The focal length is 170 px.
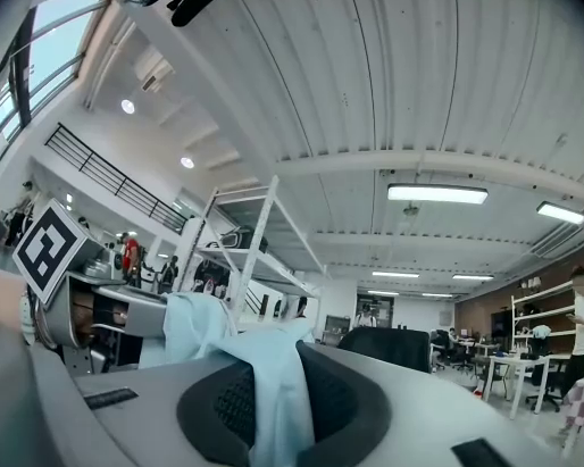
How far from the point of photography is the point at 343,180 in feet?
7.49

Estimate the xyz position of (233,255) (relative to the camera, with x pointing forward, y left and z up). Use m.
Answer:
(1.105, 0.393, -0.140)

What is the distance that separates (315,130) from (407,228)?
2469 mm

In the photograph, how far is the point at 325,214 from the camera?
3108mm

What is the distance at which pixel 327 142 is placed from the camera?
1.84 meters

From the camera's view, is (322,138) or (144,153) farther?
(144,153)

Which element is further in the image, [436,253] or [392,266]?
[392,266]

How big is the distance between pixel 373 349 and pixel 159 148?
28.059 ft

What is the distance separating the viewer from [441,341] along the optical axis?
3509 mm

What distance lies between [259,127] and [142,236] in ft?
22.90

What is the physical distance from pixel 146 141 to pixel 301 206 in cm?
688.4

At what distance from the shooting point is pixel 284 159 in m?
2.19

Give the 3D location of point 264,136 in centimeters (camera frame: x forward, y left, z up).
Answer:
(191.5, 32.4, 115.2)

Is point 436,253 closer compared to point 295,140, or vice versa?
point 295,140

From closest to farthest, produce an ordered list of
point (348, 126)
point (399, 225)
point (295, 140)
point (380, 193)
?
point (348, 126) → point (295, 140) → point (380, 193) → point (399, 225)

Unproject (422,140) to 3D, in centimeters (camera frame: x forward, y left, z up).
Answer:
(146.1, -135.0, 101.2)

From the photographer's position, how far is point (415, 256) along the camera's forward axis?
3.75 meters

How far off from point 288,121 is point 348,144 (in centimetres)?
70.3

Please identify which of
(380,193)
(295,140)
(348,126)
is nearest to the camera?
(348,126)

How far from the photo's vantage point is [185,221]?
23.180ft

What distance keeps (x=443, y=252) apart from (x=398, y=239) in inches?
56.20

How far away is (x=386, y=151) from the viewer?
1.69 meters

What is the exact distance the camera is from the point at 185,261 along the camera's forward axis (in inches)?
44.41
